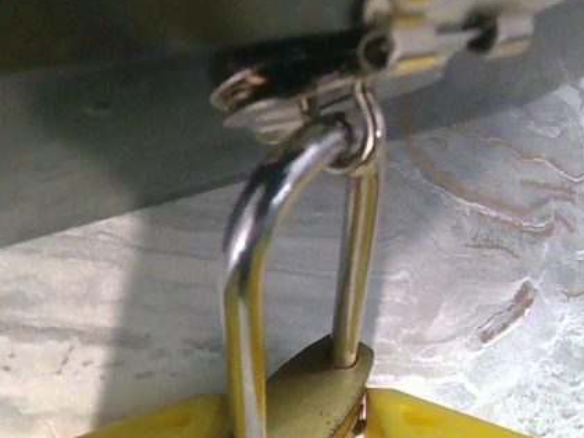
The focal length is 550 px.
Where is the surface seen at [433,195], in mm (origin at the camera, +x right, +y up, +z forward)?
(35, 6, 135)

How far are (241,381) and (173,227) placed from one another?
0.046m

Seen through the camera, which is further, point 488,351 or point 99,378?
point 488,351

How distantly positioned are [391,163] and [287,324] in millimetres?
47

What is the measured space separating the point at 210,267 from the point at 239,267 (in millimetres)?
50

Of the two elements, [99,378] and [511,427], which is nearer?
[99,378]

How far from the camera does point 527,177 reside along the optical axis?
15.0cm

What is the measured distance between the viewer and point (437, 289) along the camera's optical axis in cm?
13.0

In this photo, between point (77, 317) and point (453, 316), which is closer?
point (77, 317)

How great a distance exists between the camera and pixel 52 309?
8.8 cm

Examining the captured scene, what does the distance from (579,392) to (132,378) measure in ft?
0.371

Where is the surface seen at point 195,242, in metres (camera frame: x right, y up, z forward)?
(-0.018, -0.004, 0.103)

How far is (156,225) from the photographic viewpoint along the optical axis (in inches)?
3.93

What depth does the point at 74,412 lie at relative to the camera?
0.087 metres

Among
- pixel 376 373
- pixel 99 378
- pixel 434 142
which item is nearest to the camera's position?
pixel 99 378

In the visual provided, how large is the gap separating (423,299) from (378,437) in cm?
5.7

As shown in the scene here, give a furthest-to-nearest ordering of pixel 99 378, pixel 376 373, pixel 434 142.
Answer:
pixel 434 142, pixel 376 373, pixel 99 378

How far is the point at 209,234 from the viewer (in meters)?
0.105

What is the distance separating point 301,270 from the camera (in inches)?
4.46

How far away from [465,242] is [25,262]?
0.100 m

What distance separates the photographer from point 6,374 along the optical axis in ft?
0.272

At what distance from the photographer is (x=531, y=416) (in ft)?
0.436

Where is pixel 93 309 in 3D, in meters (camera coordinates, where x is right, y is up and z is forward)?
(-0.034, -0.015, 0.091)
